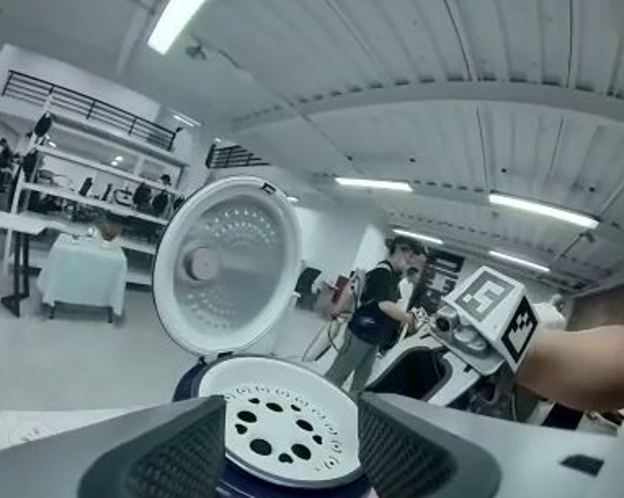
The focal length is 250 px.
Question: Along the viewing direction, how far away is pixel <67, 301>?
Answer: 1.47m

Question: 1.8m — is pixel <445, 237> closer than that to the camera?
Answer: no

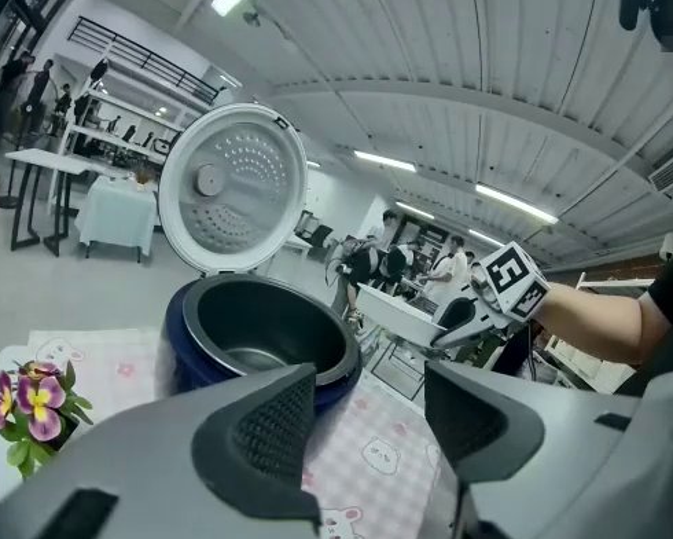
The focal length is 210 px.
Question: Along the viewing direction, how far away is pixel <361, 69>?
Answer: 1.83m

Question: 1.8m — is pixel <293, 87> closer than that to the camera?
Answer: no

